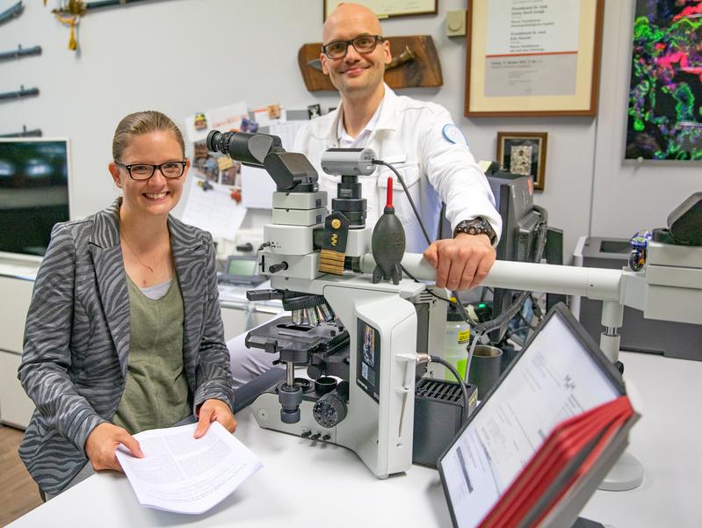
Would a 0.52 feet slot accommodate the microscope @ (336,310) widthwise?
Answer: no
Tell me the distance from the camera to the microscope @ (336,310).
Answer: roughly 5.6 feet
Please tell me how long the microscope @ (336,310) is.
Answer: roughly 2.2 feet
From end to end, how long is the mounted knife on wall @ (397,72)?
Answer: roughly 1.4 feet
